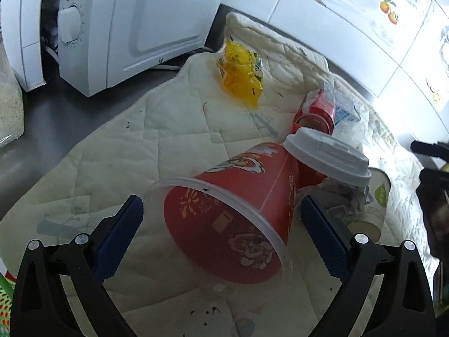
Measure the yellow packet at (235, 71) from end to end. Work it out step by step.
Actual span ≈ 7.7 cm
Opposite edges: (217, 64), (263, 82)
Span in the image = √((263 − 217)² + (82 − 64)²) = 49 px
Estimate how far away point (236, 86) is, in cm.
29.0
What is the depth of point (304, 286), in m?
0.132
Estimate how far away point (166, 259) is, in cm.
11.9
